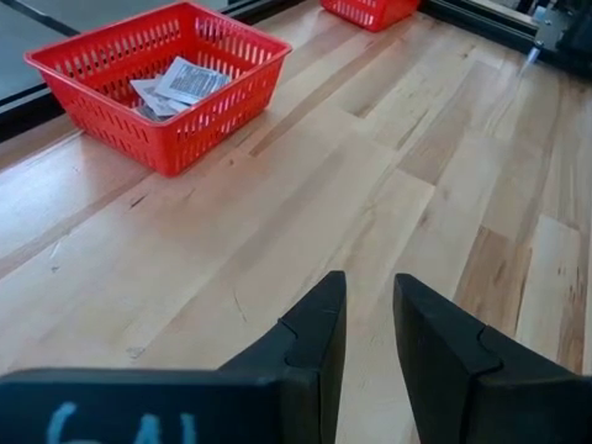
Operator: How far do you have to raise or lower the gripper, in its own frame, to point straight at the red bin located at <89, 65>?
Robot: You'd move 6.7 centimetres up.
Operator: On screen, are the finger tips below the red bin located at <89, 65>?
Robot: Yes.
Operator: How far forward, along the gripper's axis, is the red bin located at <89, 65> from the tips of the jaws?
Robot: About 21.7 centimetres along the axis.
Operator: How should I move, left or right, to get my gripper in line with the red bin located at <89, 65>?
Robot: Left, judging by the image.
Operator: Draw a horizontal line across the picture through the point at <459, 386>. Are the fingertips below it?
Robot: No.
